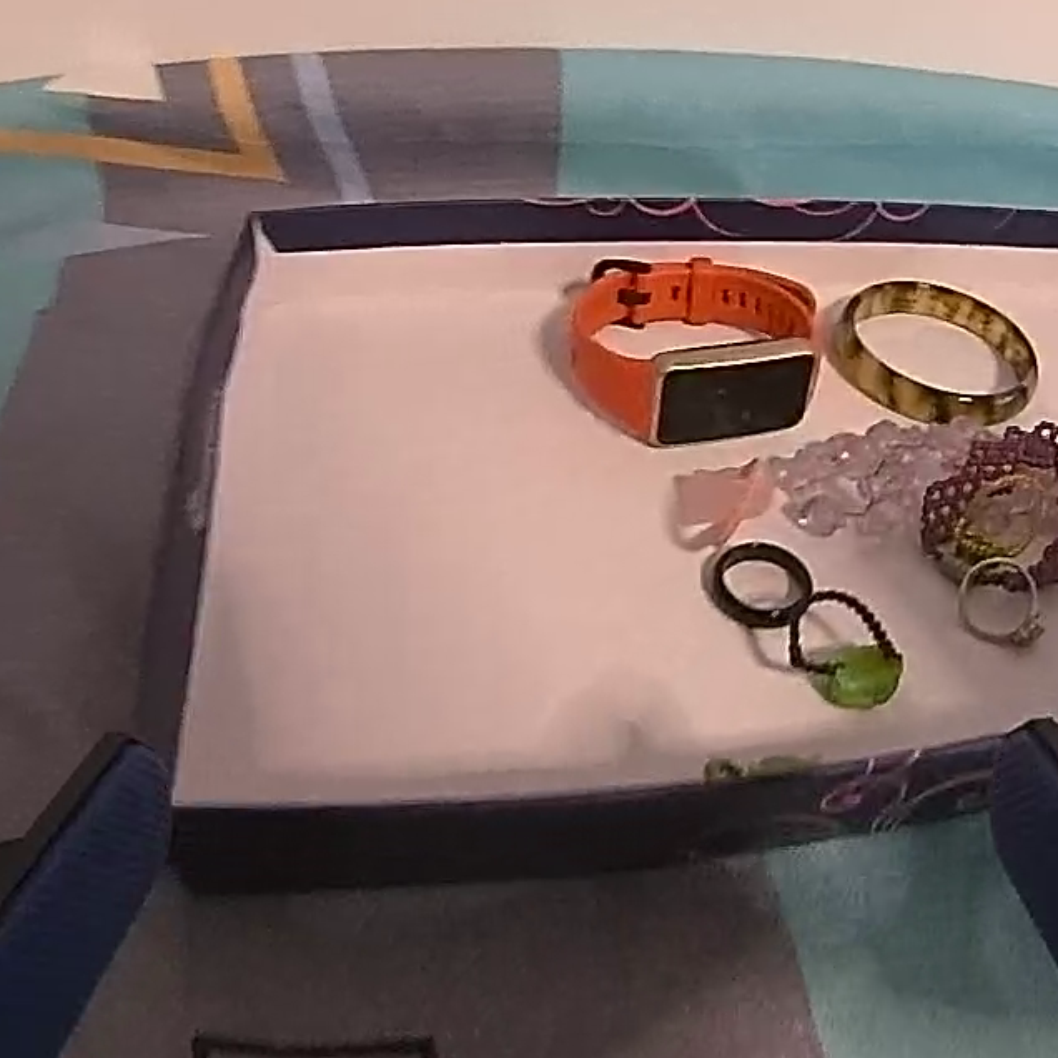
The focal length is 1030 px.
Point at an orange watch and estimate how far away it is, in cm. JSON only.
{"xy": [711, 391], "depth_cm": 24.3}
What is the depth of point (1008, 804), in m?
0.10
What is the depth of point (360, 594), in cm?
21.0
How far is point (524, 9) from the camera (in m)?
0.34
